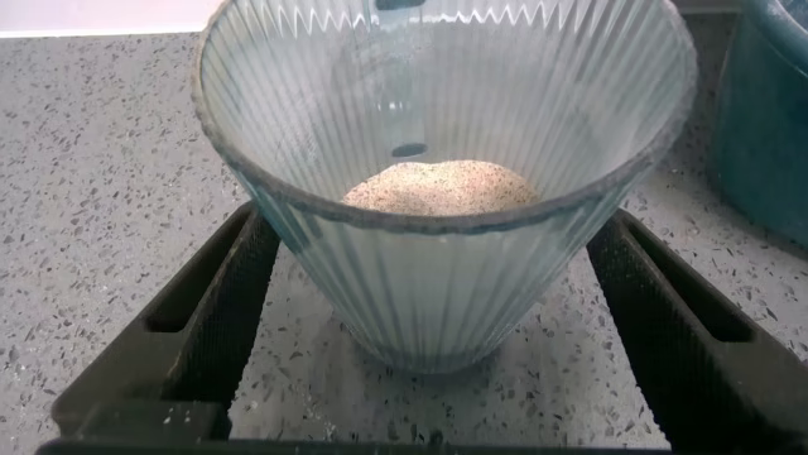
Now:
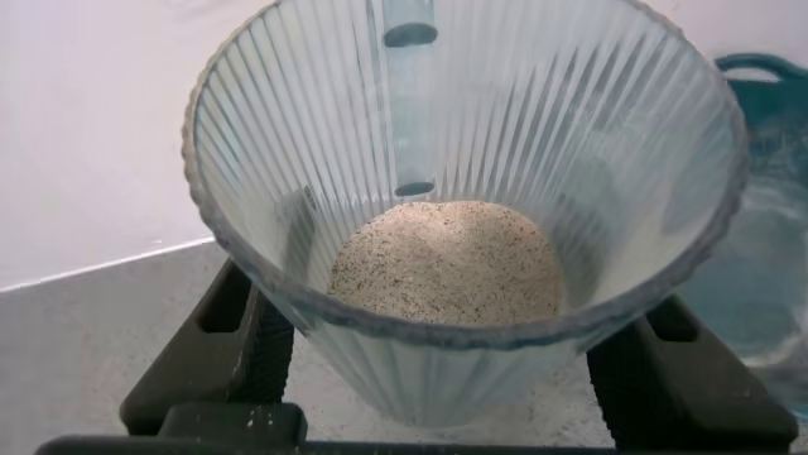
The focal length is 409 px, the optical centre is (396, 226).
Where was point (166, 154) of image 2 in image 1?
out of view
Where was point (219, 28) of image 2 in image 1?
out of view
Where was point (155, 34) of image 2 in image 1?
out of view
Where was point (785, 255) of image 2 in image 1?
out of view
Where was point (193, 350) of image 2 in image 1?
on the gripper
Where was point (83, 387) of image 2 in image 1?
out of view
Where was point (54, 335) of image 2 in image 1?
out of view
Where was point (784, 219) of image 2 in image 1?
out of view
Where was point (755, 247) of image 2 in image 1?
out of view
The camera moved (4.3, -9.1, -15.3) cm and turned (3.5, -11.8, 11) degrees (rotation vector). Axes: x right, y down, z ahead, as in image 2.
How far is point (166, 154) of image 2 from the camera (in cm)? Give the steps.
Match in image 1: out of view, so can't triangulate
Estimated depth ≈ 37.8 cm
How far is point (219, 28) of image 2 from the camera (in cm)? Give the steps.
Match in image 1: out of view, so can't triangulate
Estimated depth ≈ 28.7 cm
